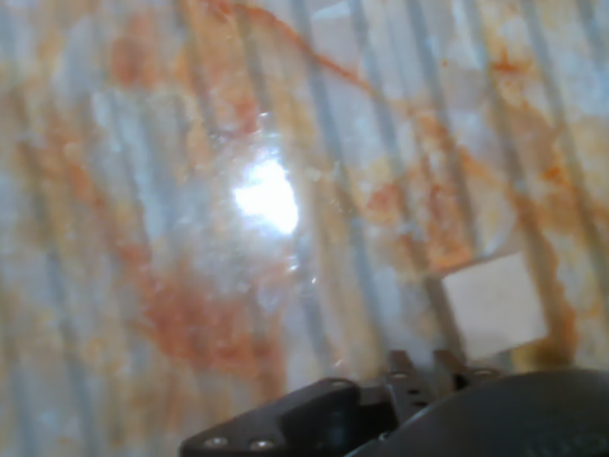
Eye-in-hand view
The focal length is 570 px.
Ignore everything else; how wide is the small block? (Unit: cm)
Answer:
The small block has a width of 5.8 cm.
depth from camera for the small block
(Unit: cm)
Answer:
Relative to the camera, the small block sits at a depth of 38.5 cm.
